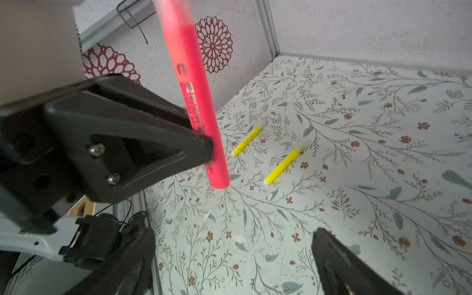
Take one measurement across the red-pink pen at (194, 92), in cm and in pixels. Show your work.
Real size ≈ 1.5 cm
Edge pixels: (182, 96), (209, 88)
Size in the image = √((209 − 182)² + (96 − 88)²) = 28 px
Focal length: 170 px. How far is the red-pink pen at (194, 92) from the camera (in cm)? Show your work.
Distance from the camera = focal length × real size / size in the image = 170 × 1.5 / 28 = 9.1 cm
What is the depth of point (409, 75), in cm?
36.8
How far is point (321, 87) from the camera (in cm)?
46.6
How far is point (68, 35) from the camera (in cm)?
9.3
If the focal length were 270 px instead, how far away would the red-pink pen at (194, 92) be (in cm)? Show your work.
Distance from the camera = focal length × real size / size in the image = 270 × 1.5 / 28 = 14.5 cm
